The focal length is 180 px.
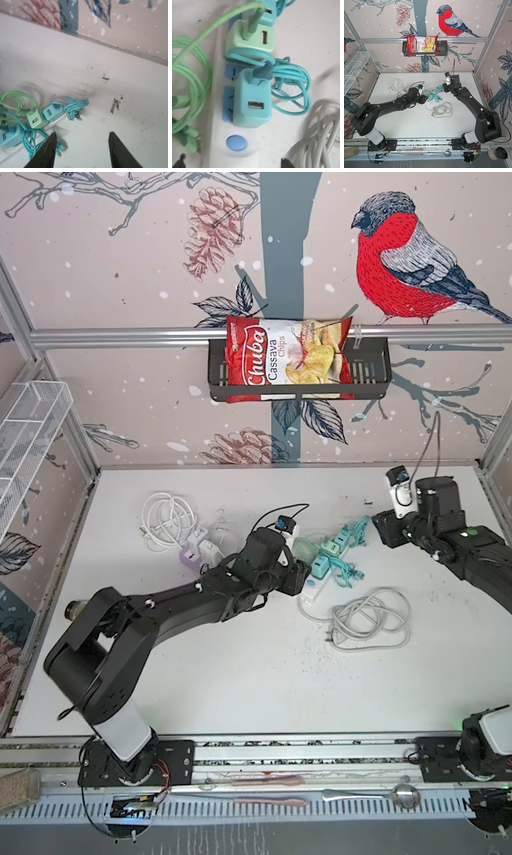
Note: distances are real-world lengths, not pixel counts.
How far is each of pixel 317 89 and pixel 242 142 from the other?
0.489 feet

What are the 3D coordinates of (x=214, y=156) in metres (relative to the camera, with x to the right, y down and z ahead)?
(-0.037, 0.059, 0.158)

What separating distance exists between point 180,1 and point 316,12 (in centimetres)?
23.4

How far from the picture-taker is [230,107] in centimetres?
16.9

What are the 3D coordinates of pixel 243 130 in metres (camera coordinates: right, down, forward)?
(-0.013, 0.040, 0.171)

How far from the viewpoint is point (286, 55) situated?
267 mm

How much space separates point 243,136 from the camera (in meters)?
0.170

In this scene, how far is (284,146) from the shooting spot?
0.734 ft

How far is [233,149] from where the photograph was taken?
0.164 m

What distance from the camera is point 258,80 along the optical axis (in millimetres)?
143

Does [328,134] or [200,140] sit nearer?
[200,140]

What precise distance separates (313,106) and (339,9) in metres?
0.205

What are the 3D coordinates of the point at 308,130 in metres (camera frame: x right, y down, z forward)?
(0.064, 0.054, 0.244)

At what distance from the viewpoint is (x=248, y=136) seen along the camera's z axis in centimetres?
17.2

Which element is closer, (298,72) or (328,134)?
(298,72)

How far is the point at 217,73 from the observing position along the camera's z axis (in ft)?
0.578

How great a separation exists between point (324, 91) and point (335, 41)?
98 millimetres

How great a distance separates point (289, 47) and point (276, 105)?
0.090 m

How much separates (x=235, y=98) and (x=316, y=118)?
0.145 m

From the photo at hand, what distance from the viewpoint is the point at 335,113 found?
0.271m
